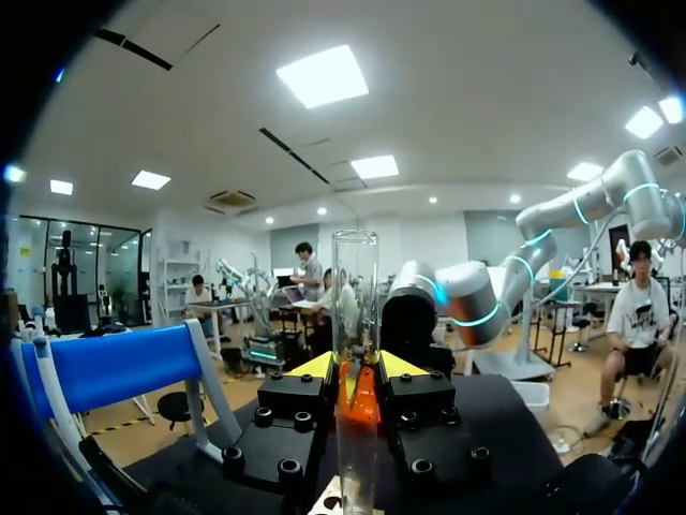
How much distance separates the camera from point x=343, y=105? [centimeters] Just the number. 171.9
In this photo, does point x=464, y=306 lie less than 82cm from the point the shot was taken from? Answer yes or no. Yes
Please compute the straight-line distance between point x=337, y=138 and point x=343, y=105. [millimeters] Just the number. 594
